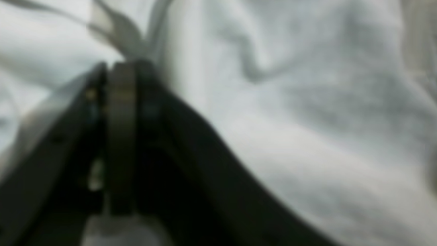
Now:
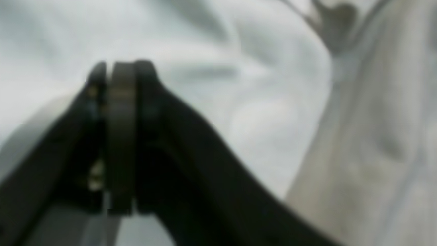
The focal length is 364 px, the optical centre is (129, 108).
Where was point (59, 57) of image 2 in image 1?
out of view
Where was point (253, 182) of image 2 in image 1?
on the gripper
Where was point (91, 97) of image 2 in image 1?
on the gripper
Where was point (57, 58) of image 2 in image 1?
out of view
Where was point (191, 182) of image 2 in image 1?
on the gripper
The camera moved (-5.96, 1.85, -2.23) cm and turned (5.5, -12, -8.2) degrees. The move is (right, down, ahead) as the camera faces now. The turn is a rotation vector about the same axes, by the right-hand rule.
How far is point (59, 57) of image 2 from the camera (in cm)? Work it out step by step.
In image 1: out of view, so can't triangulate
Depth ≈ 14.1 cm
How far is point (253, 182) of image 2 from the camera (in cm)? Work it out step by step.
In image 1: it moves with the camera, so can't triangulate
Depth ≈ 7.1 cm
